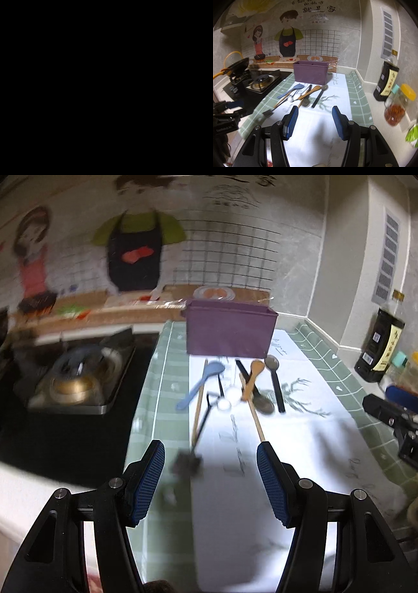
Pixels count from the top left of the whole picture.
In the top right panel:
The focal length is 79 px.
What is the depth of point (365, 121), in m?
0.22
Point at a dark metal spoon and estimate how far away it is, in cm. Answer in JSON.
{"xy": [320, 95], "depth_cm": 35.5}
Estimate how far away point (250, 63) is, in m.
0.73
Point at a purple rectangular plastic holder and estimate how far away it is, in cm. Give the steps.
Location: (310, 74)
Edges: (293, 70), (327, 73)
Apparent size = √((327 - 293)² + (73 - 70)²) = 34 px
Physical size ≈ 18.2 cm
Depth = focal length × physical size / apparent size = 79 × 18.2 / 34 = 42.3 cm
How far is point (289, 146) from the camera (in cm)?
16.5
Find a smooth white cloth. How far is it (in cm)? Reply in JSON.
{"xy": [319, 128], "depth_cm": 22.2}
